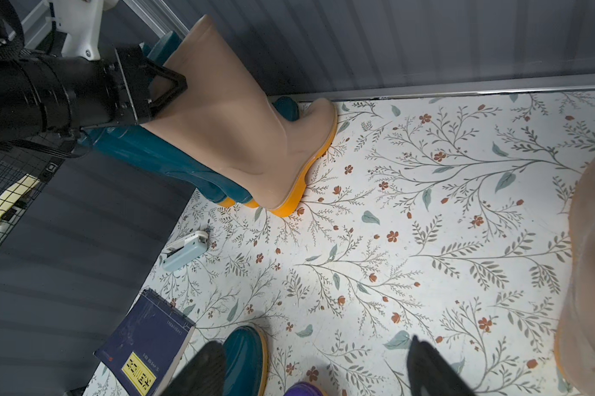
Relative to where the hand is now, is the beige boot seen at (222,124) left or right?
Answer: left
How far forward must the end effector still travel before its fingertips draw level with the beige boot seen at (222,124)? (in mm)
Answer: about 312 mm
